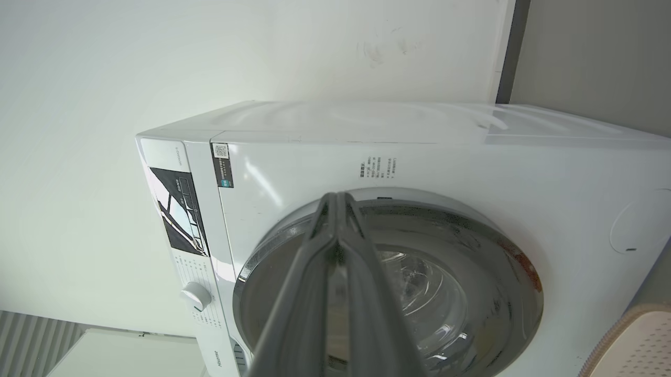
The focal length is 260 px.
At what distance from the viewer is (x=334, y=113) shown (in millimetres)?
549

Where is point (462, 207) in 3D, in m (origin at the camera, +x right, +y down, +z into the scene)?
(0.170, 0.026, 0.340)

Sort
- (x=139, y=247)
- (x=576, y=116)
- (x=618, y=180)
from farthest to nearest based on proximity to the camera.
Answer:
(x=139, y=247) → (x=576, y=116) → (x=618, y=180)

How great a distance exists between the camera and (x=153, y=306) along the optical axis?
1.382 metres

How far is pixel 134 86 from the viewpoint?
0.933 metres

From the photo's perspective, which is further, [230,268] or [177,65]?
[177,65]

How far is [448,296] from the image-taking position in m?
0.491

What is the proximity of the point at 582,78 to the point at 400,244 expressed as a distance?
0.628 m

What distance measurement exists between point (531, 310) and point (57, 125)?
5.309ft

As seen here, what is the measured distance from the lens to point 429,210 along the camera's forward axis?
31.5 centimetres

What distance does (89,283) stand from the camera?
1.356 metres

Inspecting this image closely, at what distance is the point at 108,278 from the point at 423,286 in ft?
5.287

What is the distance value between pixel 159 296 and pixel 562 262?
64.99 inches

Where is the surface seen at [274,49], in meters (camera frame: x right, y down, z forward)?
(-0.191, -0.454, 0.849)

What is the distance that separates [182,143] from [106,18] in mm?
900

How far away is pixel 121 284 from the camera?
4.380 ft

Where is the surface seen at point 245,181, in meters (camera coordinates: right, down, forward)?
(-0.127, -0.008, 0.375)

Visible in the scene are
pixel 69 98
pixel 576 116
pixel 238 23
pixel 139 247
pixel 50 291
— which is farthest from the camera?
pixel 50 291

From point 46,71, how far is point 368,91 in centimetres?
122.4

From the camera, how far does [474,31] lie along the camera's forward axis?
776 millimetres

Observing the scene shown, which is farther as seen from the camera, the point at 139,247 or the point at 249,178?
the point at 139,247

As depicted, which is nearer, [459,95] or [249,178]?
[249,178]

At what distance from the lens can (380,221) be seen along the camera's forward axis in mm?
325
